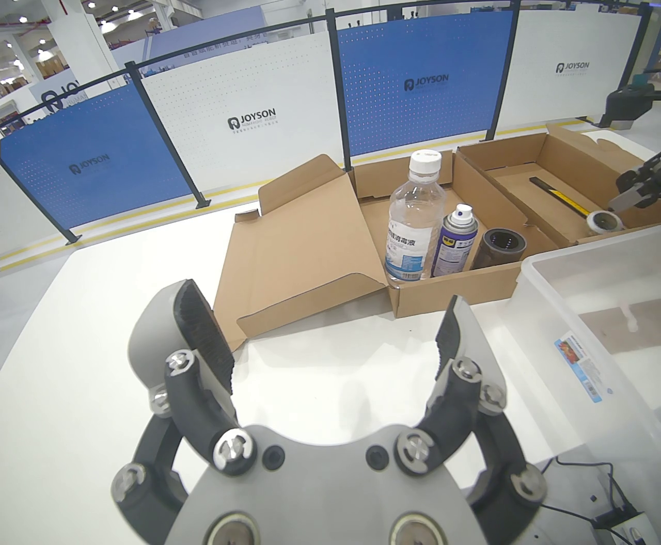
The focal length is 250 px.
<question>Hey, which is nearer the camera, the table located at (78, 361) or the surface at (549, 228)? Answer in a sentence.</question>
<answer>The nearer to the camera, of the table located at (78, 361) and the surface at (549, 228), is the surface at (549, 228).</answer>
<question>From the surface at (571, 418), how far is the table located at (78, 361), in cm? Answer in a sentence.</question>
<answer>The direct distance between the surface at (571, 418) and the table located at (78, 361) works out to 65.6 centimetres.</answer>
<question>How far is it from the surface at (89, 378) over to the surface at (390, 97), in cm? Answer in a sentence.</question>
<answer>As the crow flies, the surface at (89, 378) to the surface at (390, 97) is 257.4 centimetres.</answer>
